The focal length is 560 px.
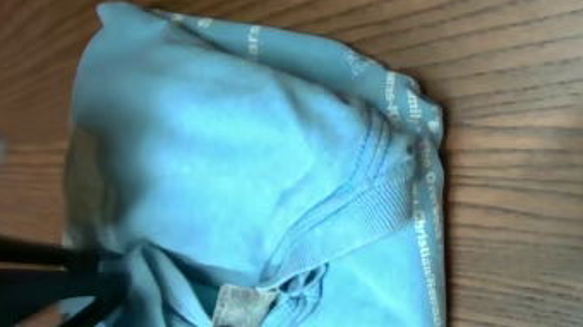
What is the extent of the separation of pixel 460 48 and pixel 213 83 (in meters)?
0.109

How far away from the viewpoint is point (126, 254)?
302 millimetres

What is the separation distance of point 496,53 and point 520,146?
0.128ft

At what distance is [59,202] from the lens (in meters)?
0.417

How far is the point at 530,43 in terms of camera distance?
0.676 ft

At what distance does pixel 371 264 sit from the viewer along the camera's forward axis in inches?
9.56

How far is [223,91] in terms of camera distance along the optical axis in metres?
0.251

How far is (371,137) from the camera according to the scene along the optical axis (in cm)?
22.6

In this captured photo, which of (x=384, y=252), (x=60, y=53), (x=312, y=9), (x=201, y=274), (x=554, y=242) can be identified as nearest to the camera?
(x=554, y=242)

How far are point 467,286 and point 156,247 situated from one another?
0.156 m

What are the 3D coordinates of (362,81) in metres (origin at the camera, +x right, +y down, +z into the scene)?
(0.032, -0.036, 0.242)

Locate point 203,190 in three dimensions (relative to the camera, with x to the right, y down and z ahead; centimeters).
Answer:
(-4.1, 1.3, 27.4)

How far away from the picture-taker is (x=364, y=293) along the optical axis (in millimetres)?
252

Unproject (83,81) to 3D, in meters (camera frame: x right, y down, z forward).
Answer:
(-0.106, -0.043, 0.306)

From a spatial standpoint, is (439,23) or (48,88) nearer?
(439,23)

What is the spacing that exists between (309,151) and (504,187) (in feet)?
0.274

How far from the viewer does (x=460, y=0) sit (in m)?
0.220

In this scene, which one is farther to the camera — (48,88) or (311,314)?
(48,88)

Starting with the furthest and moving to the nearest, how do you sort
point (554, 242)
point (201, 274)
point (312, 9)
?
point (201, 274)
point (312, 9)
point (554, 242)

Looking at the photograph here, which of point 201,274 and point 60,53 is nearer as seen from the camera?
point 201,274

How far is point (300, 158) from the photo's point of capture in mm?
240

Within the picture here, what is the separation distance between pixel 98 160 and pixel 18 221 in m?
0.192
